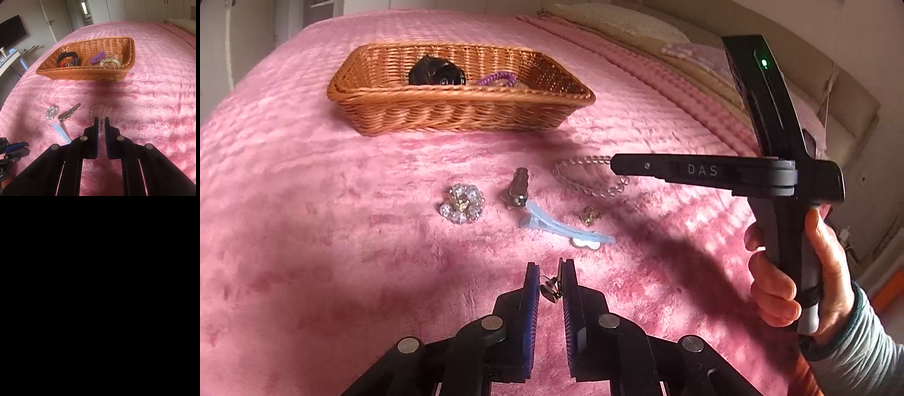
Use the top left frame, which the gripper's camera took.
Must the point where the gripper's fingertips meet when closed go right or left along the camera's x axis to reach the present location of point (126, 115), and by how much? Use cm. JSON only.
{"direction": "right", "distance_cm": 4.3}

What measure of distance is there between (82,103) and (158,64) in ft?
0.793

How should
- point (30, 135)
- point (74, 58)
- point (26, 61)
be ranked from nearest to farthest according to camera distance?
1. point (30, 135)
2. point (74, 58)
3. point (26, 61)

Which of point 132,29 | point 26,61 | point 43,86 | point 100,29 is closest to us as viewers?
point 43,86

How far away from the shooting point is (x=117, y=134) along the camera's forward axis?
0.087 metres

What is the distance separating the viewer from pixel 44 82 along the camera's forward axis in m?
0.293

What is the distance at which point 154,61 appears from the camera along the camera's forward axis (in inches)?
9.29

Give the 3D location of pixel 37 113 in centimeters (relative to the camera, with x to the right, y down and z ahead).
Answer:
(-16.1, 4.1, 20.7)

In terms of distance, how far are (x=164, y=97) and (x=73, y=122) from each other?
19.4 centimetres

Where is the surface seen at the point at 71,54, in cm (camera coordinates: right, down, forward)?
(-7.7, -12.5, 24.3)

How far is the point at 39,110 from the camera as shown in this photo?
0.213 m

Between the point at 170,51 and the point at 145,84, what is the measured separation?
27.0cm

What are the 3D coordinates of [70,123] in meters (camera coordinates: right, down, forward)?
(-0.055, 0.049, 0.173)

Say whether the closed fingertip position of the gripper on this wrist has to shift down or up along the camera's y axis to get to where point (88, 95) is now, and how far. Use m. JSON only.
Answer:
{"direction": "up", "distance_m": 0.041}

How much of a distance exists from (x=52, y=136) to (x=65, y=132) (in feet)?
0.108

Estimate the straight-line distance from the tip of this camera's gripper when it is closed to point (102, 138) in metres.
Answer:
0.034

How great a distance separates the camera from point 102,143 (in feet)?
0.448

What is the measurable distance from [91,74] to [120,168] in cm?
18.8

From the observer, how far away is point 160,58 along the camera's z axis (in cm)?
24.1

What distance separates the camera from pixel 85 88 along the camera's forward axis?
22.3 cm

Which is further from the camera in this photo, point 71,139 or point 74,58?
point 74,58

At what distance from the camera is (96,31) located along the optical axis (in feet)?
2.027

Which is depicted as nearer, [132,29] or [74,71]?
[74,71]

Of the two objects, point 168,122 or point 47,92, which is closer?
point 168,122

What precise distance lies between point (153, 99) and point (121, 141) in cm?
13.3

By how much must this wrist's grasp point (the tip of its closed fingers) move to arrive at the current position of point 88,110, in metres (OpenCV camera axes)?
(-0.026, -0.011, 0.053)

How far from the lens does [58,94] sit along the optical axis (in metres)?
0.233
